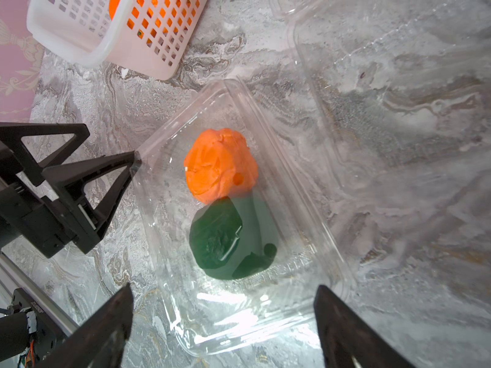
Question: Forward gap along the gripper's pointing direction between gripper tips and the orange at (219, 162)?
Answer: 8.8 centimeters

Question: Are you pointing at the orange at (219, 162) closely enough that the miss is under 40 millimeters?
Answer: yes

